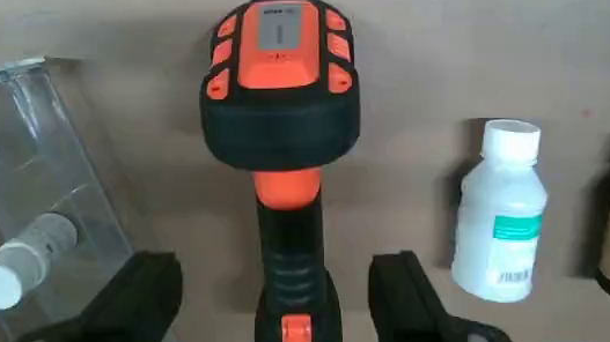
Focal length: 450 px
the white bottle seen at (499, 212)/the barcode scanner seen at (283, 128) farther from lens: the white bottle
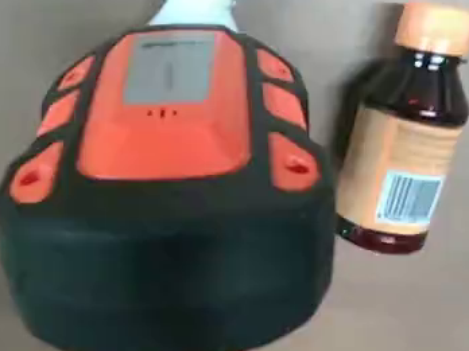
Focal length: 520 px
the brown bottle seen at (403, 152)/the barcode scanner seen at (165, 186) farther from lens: the brown bottle
